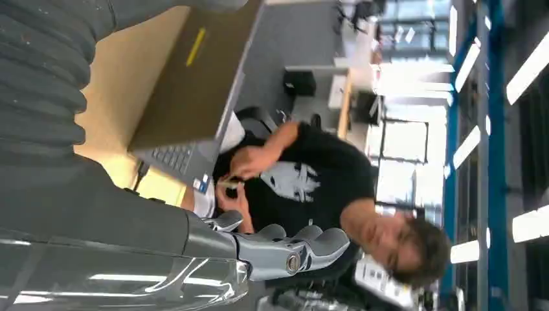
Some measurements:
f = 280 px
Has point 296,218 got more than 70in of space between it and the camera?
no
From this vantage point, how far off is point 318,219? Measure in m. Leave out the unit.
0.841
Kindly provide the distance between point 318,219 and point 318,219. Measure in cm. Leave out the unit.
0.2
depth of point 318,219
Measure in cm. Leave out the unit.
84.2
